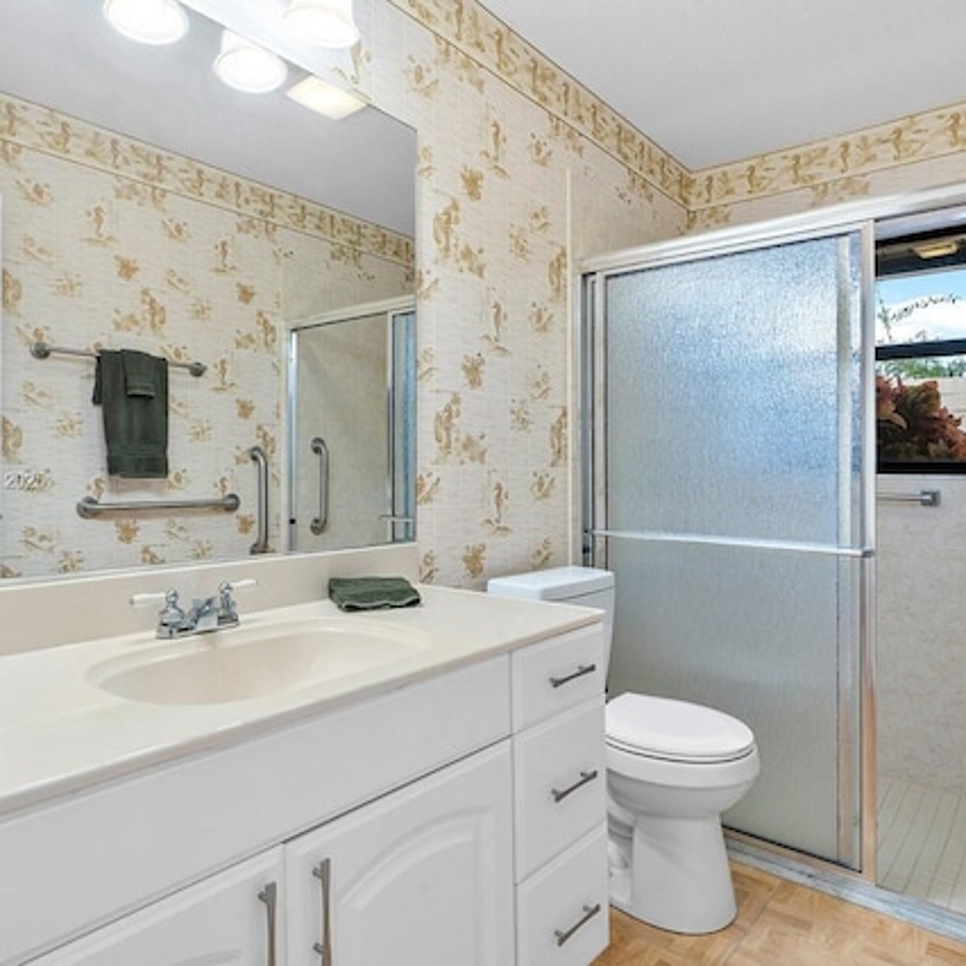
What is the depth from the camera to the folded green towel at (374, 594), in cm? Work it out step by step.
Opposite edges: (328, 595), (419, 593)
Physical span across the view ≈ 19.0 cm
Span in the image = √((419 - 328)² + (595 - 593)²) = 91 px
Focal length ≈ 740 px
Distance = focal length · physical span / span in the image = 740 · 19.0 / 91 = 154.5 cm
